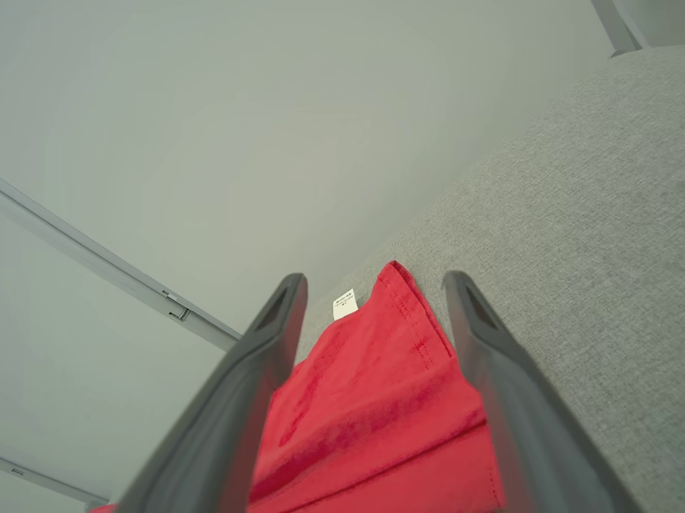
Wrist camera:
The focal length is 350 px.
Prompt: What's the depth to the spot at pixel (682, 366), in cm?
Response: ~12.5 cm

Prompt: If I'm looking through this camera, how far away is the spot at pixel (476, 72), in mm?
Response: ~524 mm

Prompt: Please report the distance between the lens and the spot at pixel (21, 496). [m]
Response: ~1.070 m

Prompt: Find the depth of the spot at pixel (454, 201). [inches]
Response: ~13.0 in

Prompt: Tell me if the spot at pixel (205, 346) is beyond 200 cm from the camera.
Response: No

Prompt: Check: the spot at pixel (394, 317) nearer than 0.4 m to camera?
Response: Yes

